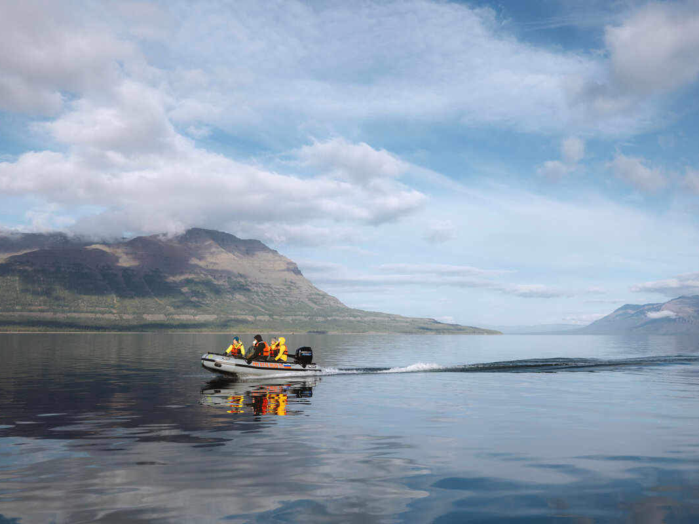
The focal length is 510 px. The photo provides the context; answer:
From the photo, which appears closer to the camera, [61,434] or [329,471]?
[329,471]

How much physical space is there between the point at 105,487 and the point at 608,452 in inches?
673

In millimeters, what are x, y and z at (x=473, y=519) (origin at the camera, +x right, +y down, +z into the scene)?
(2913, 6065, 12016)

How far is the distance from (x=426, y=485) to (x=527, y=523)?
11.5 feet

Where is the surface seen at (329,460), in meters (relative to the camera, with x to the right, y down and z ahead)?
(-0.70, 6.83, 17.40)

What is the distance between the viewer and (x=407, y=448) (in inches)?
769

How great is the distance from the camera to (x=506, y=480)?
15.3 meters

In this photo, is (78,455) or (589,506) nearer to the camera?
(589,506)

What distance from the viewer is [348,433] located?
22.4m

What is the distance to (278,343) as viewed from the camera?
52.0 meters

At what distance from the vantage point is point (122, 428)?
23.1 metres

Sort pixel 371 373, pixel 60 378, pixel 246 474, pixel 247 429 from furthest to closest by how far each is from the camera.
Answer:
pixel 371 373 > pixel 60 378 > pixel 247 429 > pixel 246 474

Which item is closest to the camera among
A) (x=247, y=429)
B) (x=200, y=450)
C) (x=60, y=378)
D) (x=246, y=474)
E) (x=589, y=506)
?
(x=589, y=506)

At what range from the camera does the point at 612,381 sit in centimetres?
4759

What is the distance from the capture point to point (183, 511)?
12213mm

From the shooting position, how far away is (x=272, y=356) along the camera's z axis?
50.9 m

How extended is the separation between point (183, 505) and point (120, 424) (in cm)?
1357

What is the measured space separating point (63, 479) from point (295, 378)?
35460 mm

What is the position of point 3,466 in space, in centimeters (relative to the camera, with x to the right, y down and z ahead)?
(-1125, 665, 1625)

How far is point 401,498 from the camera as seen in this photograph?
13.5 meters

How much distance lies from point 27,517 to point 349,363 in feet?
205

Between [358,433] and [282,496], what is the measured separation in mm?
9425

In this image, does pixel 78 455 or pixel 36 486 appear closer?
pixel 36 486
